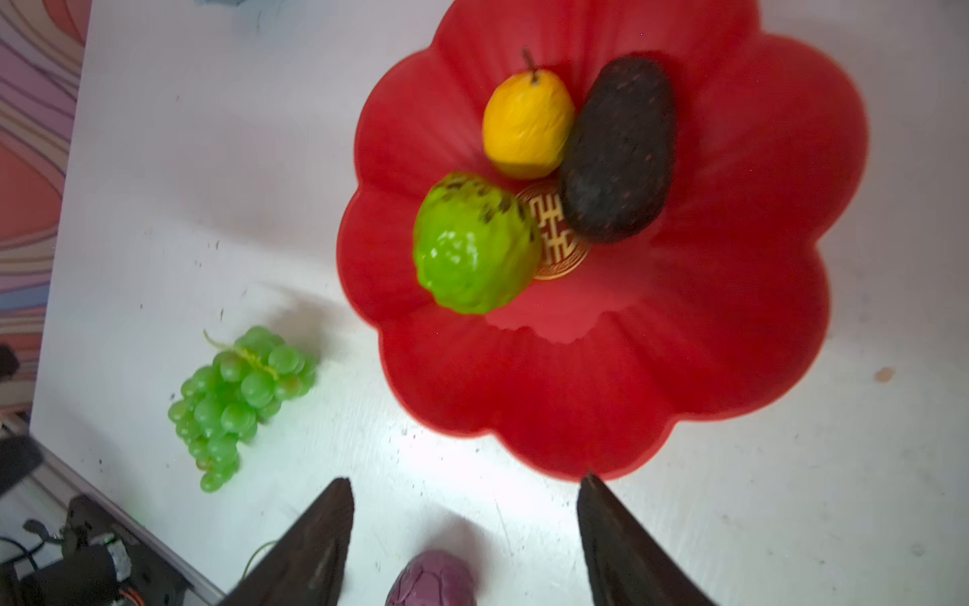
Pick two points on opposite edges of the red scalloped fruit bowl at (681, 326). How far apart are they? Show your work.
True size ≈ 24.0 cm
Opposite edges: (338, 239), (817, 239)
Size in pixels = 817 - 338 = 479 px
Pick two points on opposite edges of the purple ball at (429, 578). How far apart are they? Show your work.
True size ≈ 4.7 cm
Opposite edges: (397, 578), (472, 578)
Size in pixels = 472 - 397 = 75 px
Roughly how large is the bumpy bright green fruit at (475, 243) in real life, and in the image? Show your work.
True size ≈ 6.5 cm
Opposite edges: (448, 307), (499, 188)
Size in pixels = √((499 - 448)² + (307 - 188)²) = 129 px
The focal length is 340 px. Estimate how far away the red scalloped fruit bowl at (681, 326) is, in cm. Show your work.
Distance = focal length · true size / size in pixels = 340 · 24.0 / 479 = 17.0 cm
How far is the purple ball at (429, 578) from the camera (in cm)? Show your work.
Distance = focal length · true size / size in pixels = 340 · 4.7 / 75 = 21.3 cm
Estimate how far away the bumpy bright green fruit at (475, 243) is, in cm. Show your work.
Distance = focal length · true size / size in pixels = 340 · 6.5 / 129 = 17.1 cm
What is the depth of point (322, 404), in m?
0.283
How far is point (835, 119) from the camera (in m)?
0.137
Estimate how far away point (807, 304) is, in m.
0.138
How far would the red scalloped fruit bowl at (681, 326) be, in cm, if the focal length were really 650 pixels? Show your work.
Distance = focal length · true size / size in pixels = 650 · 24.0 / 479 = 32.6 cm
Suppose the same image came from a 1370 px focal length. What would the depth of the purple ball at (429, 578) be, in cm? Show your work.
Distance = focal length · true size / size in pixels = 1370 · 4.7 / 75 = 85.9 cm
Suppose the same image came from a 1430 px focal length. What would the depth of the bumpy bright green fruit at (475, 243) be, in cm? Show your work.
Distance = focal length · true size / size in pixels = 1430 · 6.5 / 129 = 72.1 cm
